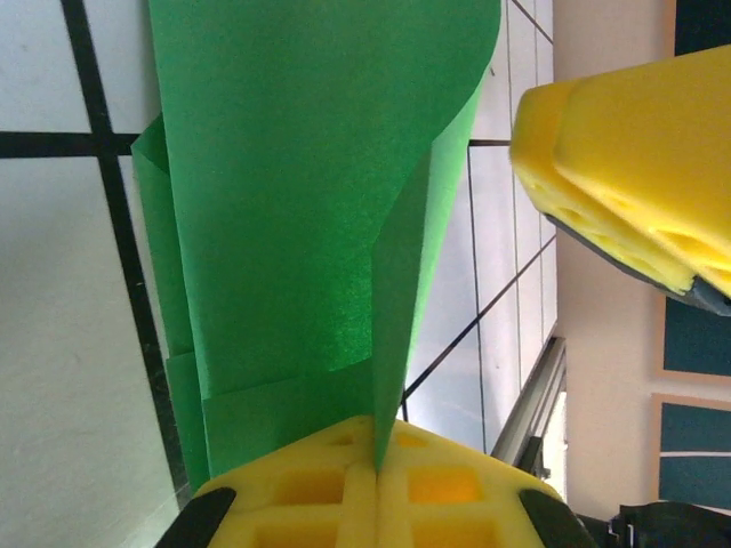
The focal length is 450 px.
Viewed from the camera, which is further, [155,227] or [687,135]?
[155,227]

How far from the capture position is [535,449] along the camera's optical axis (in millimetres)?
398

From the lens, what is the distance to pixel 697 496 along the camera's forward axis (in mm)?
562

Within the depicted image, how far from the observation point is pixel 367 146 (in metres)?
0.098

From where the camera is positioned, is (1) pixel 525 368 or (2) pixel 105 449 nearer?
(2) pixel 105 449

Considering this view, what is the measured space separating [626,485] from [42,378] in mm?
720

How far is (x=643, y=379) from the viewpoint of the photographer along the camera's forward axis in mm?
557

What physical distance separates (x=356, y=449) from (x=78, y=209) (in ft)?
0.204

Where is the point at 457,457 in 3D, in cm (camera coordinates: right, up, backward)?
(1.5, -2.9, -7.3)

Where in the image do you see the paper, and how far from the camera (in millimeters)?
[321,171], 96 millimeters

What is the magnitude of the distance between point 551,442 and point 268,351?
515 mm

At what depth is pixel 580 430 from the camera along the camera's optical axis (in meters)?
0.615

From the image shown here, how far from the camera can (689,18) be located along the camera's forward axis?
0.448 metres

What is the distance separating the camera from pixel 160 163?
88 millimetres

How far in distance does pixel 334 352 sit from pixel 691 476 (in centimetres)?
66.5

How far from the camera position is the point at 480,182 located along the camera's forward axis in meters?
0.265

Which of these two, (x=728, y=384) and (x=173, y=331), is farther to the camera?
(x=728, y=384)

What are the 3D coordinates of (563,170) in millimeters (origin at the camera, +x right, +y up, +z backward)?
(34, 18, -77)
